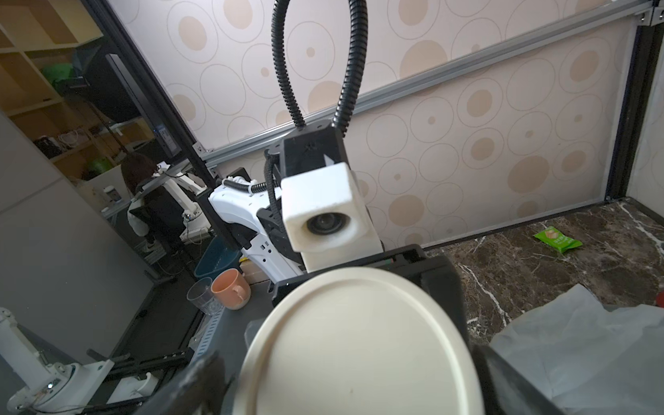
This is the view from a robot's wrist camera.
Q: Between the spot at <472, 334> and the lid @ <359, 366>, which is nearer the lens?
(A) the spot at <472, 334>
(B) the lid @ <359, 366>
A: (B)
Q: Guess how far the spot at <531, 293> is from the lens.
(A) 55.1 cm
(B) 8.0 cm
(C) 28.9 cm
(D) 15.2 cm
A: (A)
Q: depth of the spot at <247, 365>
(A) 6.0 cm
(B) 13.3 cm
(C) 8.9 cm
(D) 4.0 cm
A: (C)
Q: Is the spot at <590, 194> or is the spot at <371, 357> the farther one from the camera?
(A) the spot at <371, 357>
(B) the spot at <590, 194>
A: (B)
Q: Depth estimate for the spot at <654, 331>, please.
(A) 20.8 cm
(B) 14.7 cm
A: (A)
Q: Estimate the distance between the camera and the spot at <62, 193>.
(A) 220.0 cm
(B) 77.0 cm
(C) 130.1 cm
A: (A)
